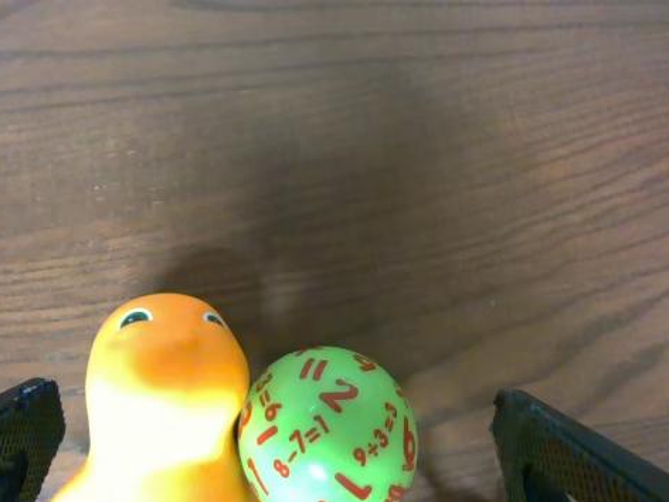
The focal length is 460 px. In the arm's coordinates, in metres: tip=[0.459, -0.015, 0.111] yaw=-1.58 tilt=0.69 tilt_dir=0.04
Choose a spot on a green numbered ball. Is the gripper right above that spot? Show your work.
Green numbered ball: pixel (326, 431)
Going straight down, the gripper lands at: (279, 405)
Gap right in the image ≈ 0.015 m
Gap up in the image ≈ -0.007 m
Image right, in the arm's axes = (cos(yaw), sin(yaw)) = (cos(-1.58), sin(-1.58)) = (-0.009, -1.000)
Image up, in the arm's axes = (-sin(yaw), cos(yaw)) = (1.000, -0.009)
Move = gap right × image right + gap up × image up = 0.015 × (-0.009, -1.000) + (-0.007) × (1.000, -0.009) = (-0.007, -0.015) m
Target = tip + move = (0.459, -0.015) + (-0.007, -0.015) = (0.452, -0.030) m
Length of the move = √((-0.007)² + (-0.015)²) = 0.017 m
Lined up (within 0.02 m)? 0.017 < 0.02, so yes
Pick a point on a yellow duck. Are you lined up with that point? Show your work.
Yellow duck: pixel (169, 370)
Going straight down, the gripper lands at: (279, 405)
Gap right in the image ≈ -0.037 m
Gap up in the image ≈ 0.011 m
Image right, in the arm's axes = (cos(yaw), sin(yaw)) = (cos(-1.58), sin(-1.58)) = (-0.009, -1.000)
Image up, in the arm's axes = (-sin(yaw), cos(yaw)) = (1.000, -0.009)
Move = gap right × image right + gap up × image up = -0.037 × (-0.009, -1.000) + 0.011 × (1.000, -0.009) = (0.011, 0.037) m
Target = tip + move = (0.459, -0.015) + (0.011, 0.037) = (0.470, 0.022) m
Length of the move = √(0.011² + 0.037²) = 0.039 m
Lined up (within 0.02 m)? 0.039 ≥ 0.02, so no
